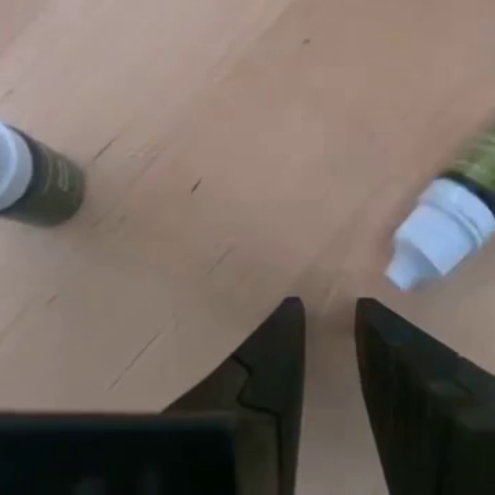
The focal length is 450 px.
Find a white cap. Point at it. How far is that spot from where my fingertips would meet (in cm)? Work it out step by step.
Where the fingertips would meet: at (322, 323), depth ≈ 10.9 cm
White cap: at (448, 227), depth ≈ 9.8 cm
Forward = object depth - fingertip depth = 9.8 - 10.9 = -1.1 cm
Right of the fingertips ≈ 2.7 cm
Down from the fingertips ≈ -2.3 cm
Total distance = √(forward² + right² + down²) = √((-1.1)² + 2.7² + (-2.3)²) = 3.7 cm
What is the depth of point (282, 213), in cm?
11.0
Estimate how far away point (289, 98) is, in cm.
11.2
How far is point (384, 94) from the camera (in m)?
0.112
